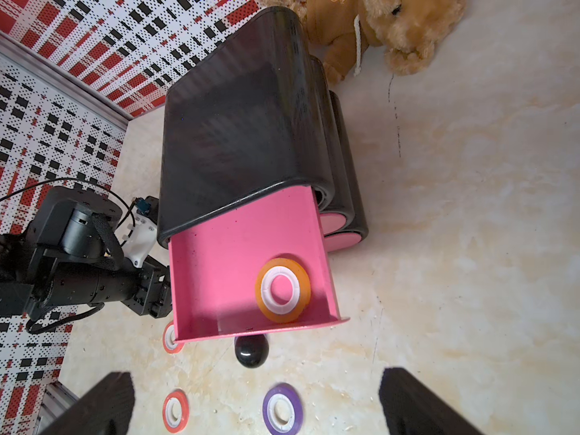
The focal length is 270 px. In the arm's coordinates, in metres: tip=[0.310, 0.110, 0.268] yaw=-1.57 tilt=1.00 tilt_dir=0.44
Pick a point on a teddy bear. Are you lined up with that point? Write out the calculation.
Teddy bear: at (407, 25)
Going straight down, the gripper lands at: (387, 370)
Gap right in the image ≈ 0.096 m
Gap up in the image ≈ 0.356 m
Image right, in the arm's axes = (cos(yaw), sin(yaw)) = (cos(-1.57), sin(-1.57)) = (0.001, -1.000)
Image up, in the arm's axes = (-sin(yaw), cos(yaw)) = (1.000, 0.001)
Move = gap right × image right + gap up × image up = 0.096 × (0.001, -1.000) + 0.356 × (1.000, 0.001) = (0.356, -0.096) m
Target = tip + move = (0.310, 0.110) + (0.356, -0.096) = (0.666, 0.014) m
Length of the move = √(0.356² + (-0.096)²) = 0.369 m
Lined up (within 0.02 m)? 0.369 ≥ 0.02, so no
